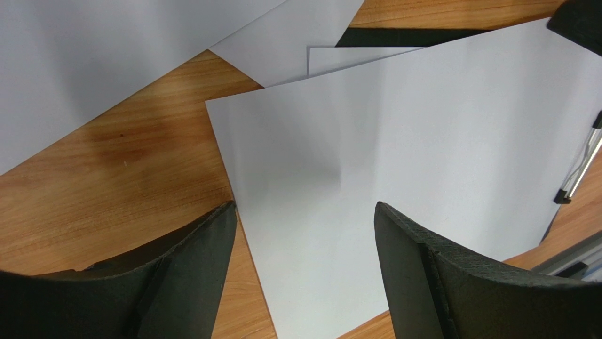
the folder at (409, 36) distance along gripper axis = 69 millimetres
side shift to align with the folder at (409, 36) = right: 53 millimetres
